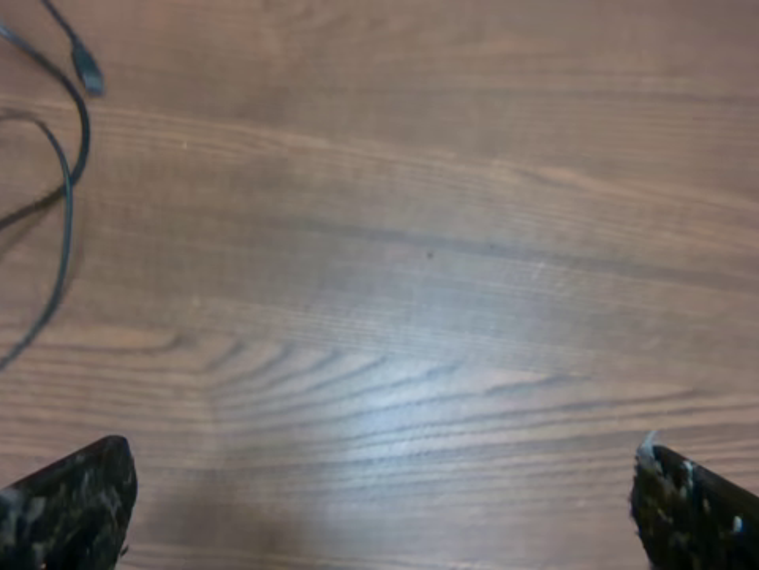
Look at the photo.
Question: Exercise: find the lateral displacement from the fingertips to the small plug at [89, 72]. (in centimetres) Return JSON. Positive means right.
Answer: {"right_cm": -22.0}

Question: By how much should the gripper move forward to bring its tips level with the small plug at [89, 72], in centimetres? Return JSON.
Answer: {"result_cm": 33.1}

